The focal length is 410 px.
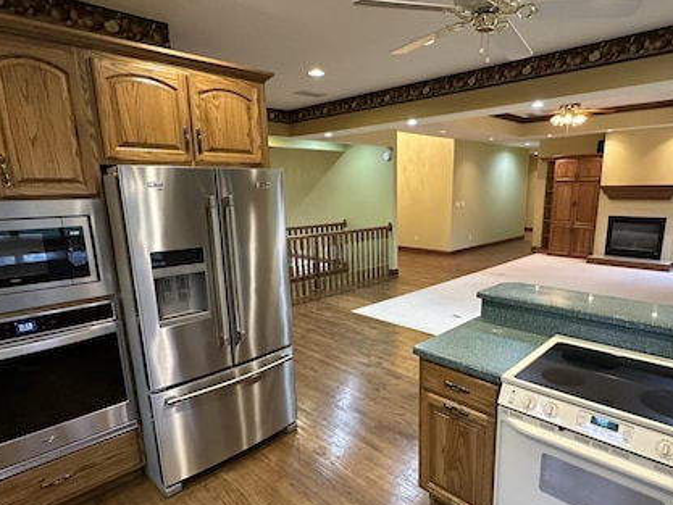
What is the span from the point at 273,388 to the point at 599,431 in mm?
1971

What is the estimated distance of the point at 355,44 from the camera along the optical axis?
11.4ft

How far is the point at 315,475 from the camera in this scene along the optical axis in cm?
242

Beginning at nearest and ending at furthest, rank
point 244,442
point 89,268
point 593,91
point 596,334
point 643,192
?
point 596,334, point 89,268, point 244,442, point 593,91, point 643,192

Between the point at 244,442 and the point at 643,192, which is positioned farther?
the point at 643,192

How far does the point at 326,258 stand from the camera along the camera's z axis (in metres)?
6.79

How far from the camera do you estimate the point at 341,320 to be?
17.3 feet

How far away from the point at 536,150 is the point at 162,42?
36.5 feet

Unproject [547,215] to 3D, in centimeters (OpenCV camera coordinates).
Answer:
(512, -87, 956)

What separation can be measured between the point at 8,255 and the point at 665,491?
8.85 ft

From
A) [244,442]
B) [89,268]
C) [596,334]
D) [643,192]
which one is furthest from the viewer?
[643,192]

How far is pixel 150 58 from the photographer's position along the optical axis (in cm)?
231

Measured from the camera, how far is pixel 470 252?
32.0 ft

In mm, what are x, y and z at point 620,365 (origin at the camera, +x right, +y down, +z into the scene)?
(1231, 490, 1643)

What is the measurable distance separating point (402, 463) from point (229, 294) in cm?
148

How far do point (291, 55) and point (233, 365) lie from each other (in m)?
2.72

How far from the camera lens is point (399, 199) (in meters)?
10.3

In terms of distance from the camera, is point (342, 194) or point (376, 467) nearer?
point (376, 467)

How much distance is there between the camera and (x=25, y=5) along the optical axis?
2.57 meters

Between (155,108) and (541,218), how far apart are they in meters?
9.66

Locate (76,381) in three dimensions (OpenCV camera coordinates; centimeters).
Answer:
(-129, 66, 218)

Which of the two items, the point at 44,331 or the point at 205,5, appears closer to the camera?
the point at 44,331

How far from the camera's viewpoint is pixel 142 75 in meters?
2.28
